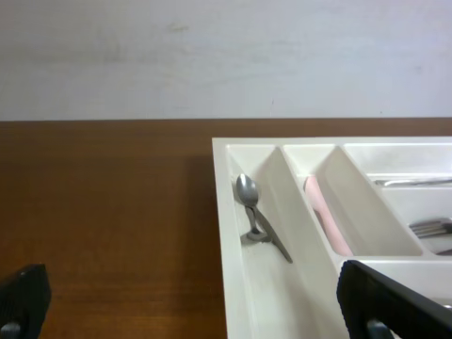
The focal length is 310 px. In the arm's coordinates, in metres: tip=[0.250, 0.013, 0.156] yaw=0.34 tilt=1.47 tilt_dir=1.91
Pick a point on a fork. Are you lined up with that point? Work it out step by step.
Fork: at (441, 226)
Where the gripper would land if it went straight down: below the image
Error right in the image ≈ 0.264 m
Error up in the image ≈ 0.183 m
Image right, in the arm's axes = (cos(yaw), sin(yaw)) = (cos(0.34), sin(0.34)) = (0.943, 0.333)
Image up, in the arm's axes = (-sin(yaw), cos(yaw)) = (-0.333, 0.943)
Move = error right × image right + error up × image up = 0.264 × (0.943, 0.333) + 0.183 × (-0.333, 0.943) = (0.188, 0.260) m
New position = tip + move = (0.250, 0.013) + (0.188, 0.260) = (0.438, 0.273) m
Distance to move = √(0.188² + 0.260²) = 0.321 m
Lined up (within 0.02 m)? 0.321 ≥ 0.02, so no
